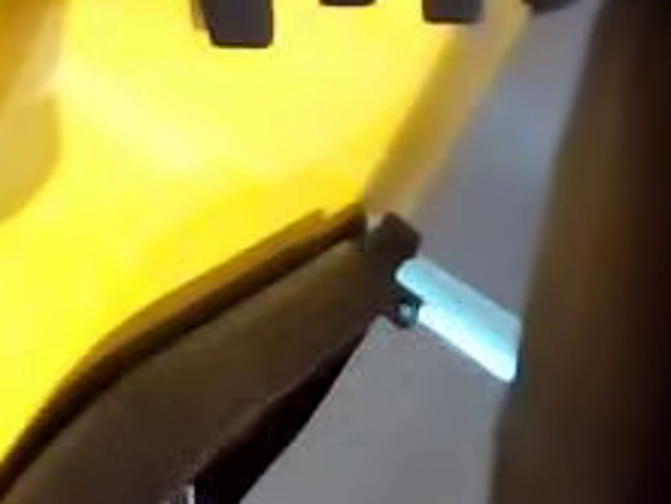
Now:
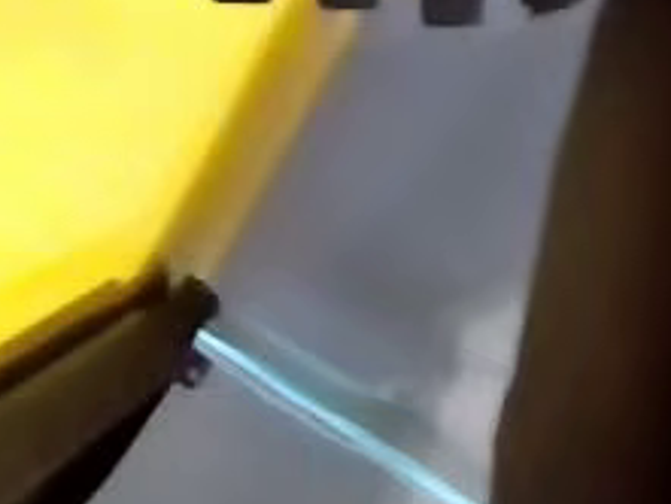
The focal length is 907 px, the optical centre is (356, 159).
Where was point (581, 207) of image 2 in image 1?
on the gripper
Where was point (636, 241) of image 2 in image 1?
on the gripper
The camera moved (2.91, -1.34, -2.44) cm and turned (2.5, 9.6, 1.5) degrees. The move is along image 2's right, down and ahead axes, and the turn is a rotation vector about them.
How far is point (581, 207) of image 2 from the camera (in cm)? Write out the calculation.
Match in image 1: it moves with the camera, so can't triangulate
Depth ≈ 6.3 cm
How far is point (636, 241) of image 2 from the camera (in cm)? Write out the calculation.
Match in image 1: it moves with the camera, so can't triangulate
Depth ≈ 5.6 cm
